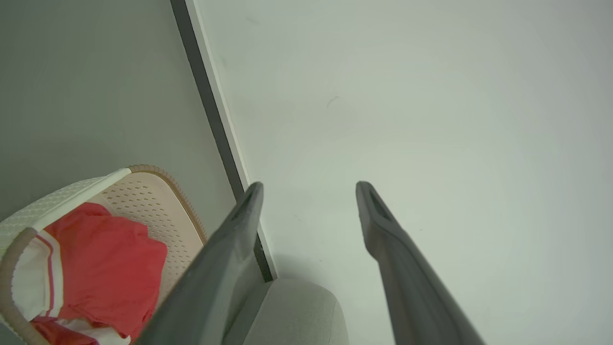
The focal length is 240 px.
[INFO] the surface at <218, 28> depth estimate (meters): 0.50
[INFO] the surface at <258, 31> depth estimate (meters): 0.49
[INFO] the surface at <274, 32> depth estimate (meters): 0.47
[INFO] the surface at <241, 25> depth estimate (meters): 0.49
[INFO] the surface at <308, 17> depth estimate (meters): 0.45
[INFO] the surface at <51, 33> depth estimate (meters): 0.31
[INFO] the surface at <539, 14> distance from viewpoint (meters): 0.34
